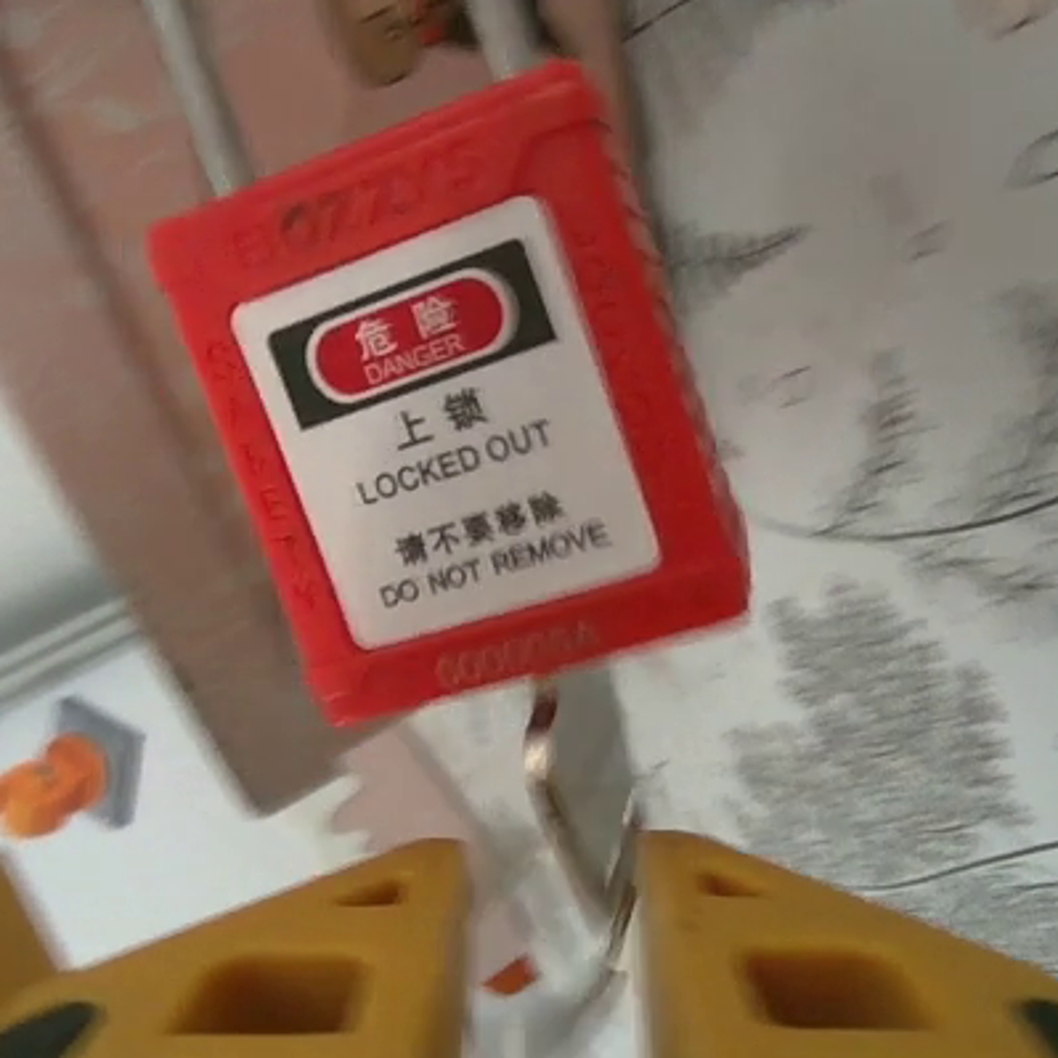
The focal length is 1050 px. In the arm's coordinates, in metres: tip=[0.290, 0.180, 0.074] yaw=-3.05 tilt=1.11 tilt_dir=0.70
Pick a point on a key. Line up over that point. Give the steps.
Key: at (587, 778)
Spot straight below the gripper: (1051, 574)
Error right in the picture ≈ -0.007 m
Error up in the picture ≈ 0.003 m
Picture right, in the arm's axes = (cos(yaw), sin(yaw)) = (cos(-3.05), sin(-3.05)) = (-0.996, -0.091)
Picture up, in the arm's axes = (-sin(yaw), cos(yaw)) = (0.091, -0.996)
Move = error right × picture right + error up × picture up = -0.007 × (-0.996, -0.091) + 0.003 × (0.091, -0.996) = (0.007, -0.002) m
Target = tip + move = (0.290, 0.180) + (0.007, -0.002) = (0.297, 0.178) m
Length of the move = √(0.007² + (-0.002)²) = 0.007 m
Lined up before the move (within 0.02 m)? 0.007 < 0.02, so yes
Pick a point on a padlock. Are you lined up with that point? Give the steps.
Padlock: at (449, 393)
Spot straight below the gripper: (1051, 574)
Error right in the picture ≈ -0.027 m
Error up in the picture ≈ 0.039 m
Picture right, in the arm's axes = (cos(yaw), sin(yaw)) = (cos(-3.05), sin(-3.05)) = (-0.996, -0.091)
Picture up, in the arm's axes = (-sin(yaw), cos(yaw)) = (0.091, -0.996)
Move = error right × picture right + error up × picture up = -0.027 × (-0.996, -0.091) + 0.039 × (0.091, -0.996) = (0.030, -0.036) m
Target = tip + move = (0.290, 0.180) + (0.030, -0.036) = (0.320, 0.144) m
Length of the move = √(0.030² + (-0.036)²) = 0.047 m
Lined up (within 0.02 m)? 0.047 ≥ 0.02, so no
